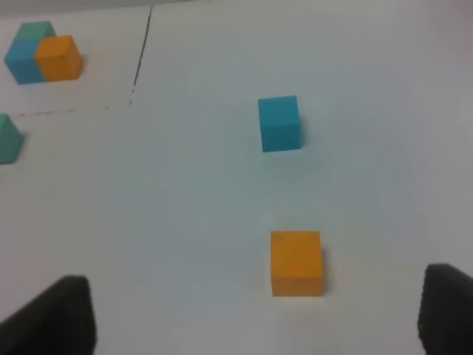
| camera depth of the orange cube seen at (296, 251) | 35.3 centimetres |
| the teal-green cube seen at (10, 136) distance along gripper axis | 36.4 centimetres |
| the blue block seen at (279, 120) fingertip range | 34.0 centimetres |
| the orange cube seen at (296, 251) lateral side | right |
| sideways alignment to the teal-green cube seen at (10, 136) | left 23.0 centimetres |
